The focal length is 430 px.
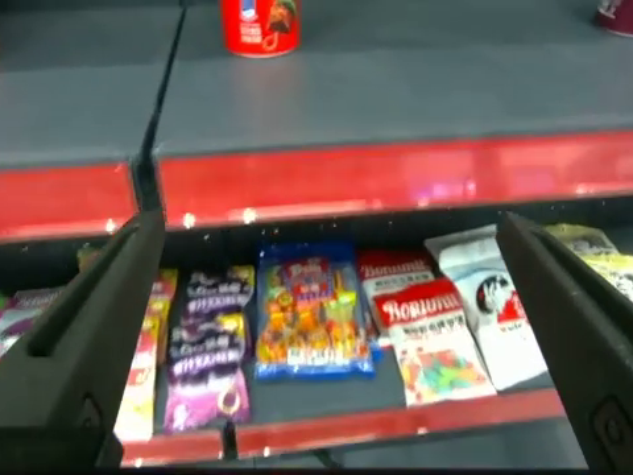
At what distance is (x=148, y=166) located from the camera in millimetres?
257

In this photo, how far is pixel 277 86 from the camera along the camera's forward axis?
31.7 centimetres

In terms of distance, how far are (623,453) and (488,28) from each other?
16.44 inches

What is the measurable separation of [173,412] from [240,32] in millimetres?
446

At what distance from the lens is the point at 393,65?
346 millimetres

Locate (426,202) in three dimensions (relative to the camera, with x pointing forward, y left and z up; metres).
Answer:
(0.273, -0.069, 0.021)

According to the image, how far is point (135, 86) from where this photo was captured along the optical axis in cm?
31.8

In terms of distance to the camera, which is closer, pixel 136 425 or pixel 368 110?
pixel 368 110

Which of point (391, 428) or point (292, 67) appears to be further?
point (391, 428)

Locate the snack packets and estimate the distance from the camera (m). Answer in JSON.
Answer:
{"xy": [302, 317], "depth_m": 0.615}

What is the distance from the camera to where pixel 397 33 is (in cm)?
39.7

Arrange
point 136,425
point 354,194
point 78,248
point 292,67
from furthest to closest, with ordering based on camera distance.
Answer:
point 78,248 > point 136,425 > point 292,67 > point 354,194

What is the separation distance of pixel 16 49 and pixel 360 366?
20.06 inches

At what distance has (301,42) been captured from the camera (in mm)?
380

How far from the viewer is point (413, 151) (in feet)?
0.860

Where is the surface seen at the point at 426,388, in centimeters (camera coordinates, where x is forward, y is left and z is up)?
(57.3, -14.5, -20.0)

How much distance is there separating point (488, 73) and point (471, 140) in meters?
0.104

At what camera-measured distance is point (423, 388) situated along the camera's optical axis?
1.878 ft
